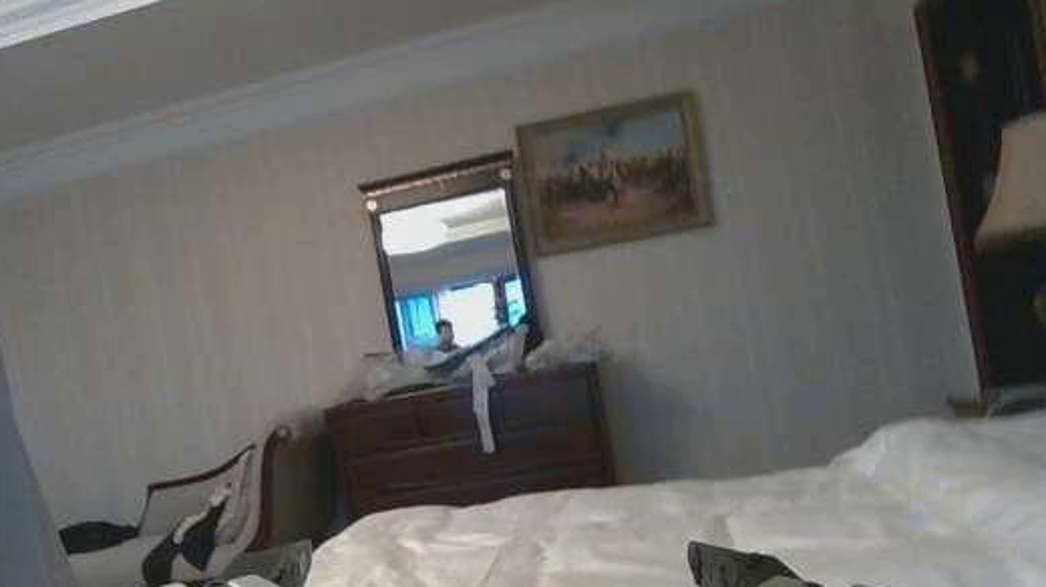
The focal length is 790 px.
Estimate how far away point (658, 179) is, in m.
3.567
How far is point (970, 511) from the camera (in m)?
0.993
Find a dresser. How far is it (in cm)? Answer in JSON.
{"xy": [407, 449], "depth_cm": 334.8}
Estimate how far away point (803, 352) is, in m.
3.477
